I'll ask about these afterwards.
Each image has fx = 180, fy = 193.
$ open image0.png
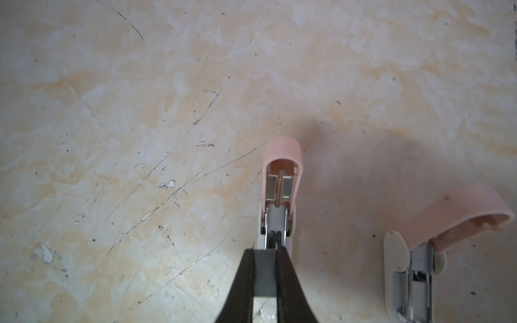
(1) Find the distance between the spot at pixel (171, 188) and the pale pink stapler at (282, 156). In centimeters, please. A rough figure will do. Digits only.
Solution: 12
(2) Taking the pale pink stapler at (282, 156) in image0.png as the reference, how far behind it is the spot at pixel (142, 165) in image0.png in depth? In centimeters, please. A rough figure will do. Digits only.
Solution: 7
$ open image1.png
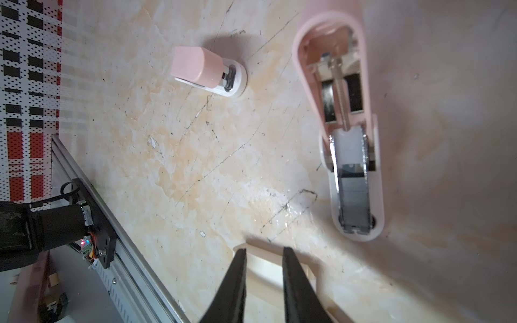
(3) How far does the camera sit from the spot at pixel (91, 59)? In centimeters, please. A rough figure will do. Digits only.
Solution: 32
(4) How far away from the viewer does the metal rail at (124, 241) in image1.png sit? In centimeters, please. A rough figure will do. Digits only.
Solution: 29
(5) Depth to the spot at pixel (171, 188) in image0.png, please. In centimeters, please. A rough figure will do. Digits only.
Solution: 16
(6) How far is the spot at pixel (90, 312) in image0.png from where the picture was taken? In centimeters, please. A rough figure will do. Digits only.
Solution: 15
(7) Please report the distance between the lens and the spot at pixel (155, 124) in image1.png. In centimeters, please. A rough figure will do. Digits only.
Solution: 22
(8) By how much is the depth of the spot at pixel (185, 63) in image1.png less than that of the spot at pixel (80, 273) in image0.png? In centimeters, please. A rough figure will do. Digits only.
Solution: 2
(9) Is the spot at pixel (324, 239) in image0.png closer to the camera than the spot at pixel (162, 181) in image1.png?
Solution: Yes
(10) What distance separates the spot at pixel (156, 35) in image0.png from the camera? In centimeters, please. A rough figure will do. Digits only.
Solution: 19
